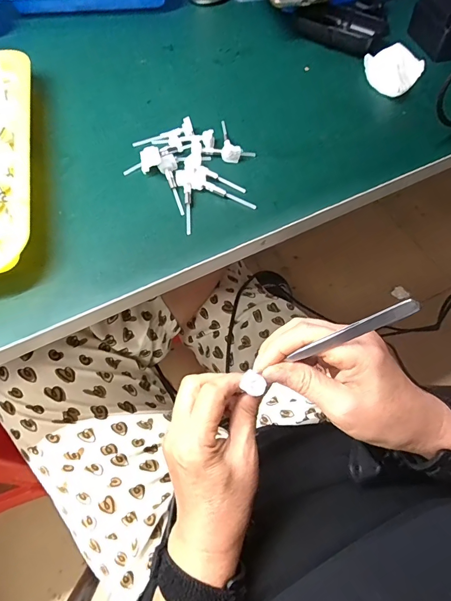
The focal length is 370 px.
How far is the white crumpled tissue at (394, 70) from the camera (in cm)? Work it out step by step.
Edges: (366, 53), (411, 87)
Real span: about 6.4 cm
Apparent span = sqrt((411 - 366)^2 + (87 - 53)^2) = 56 px
Depth = focal length * real span / apparent span = 370 * 6.4 / 56 = 42.3 cm
